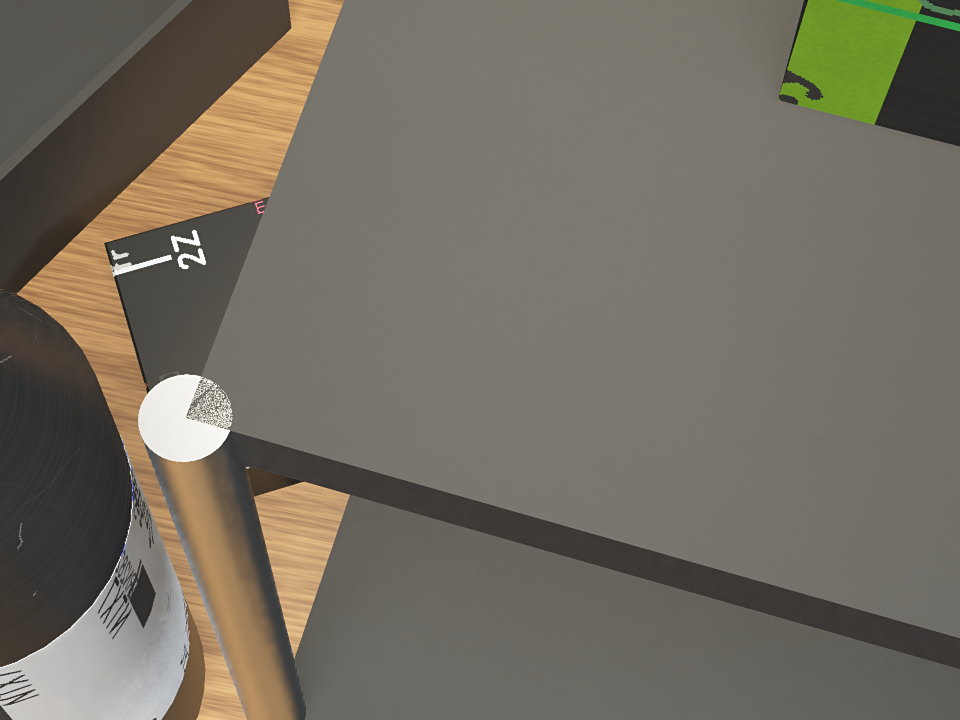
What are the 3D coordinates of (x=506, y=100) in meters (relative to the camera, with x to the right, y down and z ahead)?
(0.004, -0.035, 0.271)

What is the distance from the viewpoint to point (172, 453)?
0.250 m

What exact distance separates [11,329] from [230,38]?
0.864 ft

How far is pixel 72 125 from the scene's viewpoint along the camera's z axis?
580 mm

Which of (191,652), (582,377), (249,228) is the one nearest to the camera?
(582,377)

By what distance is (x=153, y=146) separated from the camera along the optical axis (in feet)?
2.069

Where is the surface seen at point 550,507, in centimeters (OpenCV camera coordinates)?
(0.9, 1.8, 24.8)

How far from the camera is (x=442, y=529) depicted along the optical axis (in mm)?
412

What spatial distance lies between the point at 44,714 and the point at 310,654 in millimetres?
90

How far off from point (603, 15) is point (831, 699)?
0.177m

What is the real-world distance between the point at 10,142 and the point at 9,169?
71 millimetres

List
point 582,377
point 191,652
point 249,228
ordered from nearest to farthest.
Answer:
1. point 582,377
2. point 191,652
3. point 249,228

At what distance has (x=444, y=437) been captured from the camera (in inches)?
9.89

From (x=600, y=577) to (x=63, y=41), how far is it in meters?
0.326

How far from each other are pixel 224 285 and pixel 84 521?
0.204 meters

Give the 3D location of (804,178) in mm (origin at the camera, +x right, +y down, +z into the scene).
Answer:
(43, -24, 267)

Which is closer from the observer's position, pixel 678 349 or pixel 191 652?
pixel 678 349

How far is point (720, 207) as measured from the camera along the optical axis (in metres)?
0.265

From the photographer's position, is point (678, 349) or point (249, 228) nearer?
point (678, 349)

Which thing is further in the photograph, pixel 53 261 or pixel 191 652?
pixel 53 261

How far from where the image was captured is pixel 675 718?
0.398 meters

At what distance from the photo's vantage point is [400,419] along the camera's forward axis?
252 millimetres

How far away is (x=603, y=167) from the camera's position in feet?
0.877
